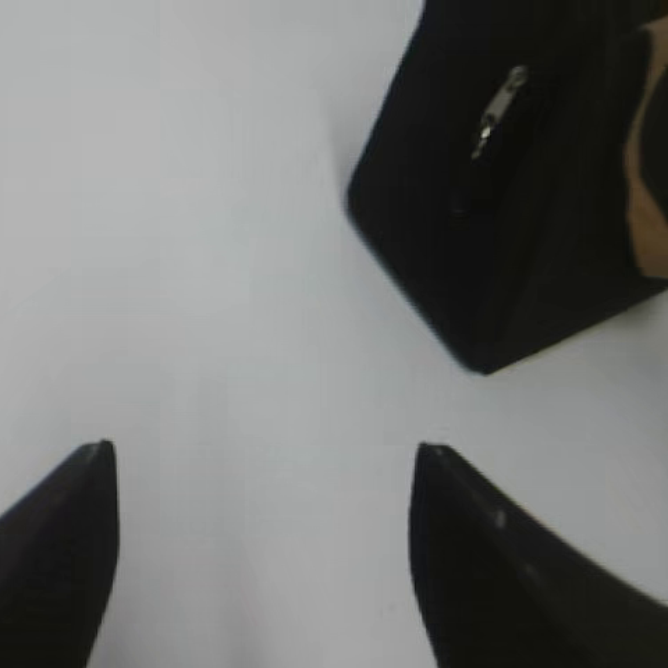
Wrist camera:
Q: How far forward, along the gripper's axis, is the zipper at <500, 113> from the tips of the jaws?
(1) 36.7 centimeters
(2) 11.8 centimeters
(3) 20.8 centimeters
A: (3) 20.8 centimeters
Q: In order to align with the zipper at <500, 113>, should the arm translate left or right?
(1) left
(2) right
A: (2) right
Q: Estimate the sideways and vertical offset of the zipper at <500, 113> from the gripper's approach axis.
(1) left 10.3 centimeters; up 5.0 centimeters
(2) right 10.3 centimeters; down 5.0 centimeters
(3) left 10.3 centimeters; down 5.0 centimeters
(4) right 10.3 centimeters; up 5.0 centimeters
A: (4) right 10.3 centimeters; up 5.0 centimeters
